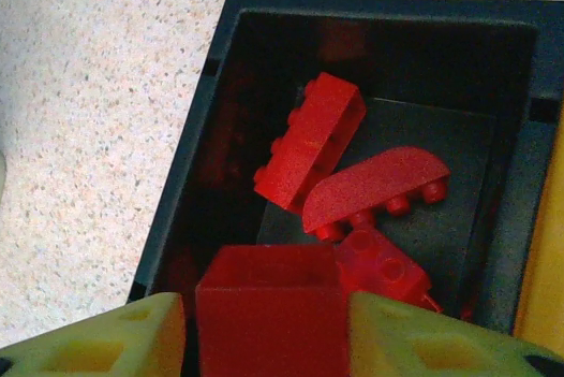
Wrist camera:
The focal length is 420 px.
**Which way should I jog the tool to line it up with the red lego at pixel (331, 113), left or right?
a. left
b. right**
b.

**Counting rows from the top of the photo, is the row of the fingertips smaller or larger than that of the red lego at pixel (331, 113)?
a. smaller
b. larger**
b.

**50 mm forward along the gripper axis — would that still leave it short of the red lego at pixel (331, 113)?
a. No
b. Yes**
b.

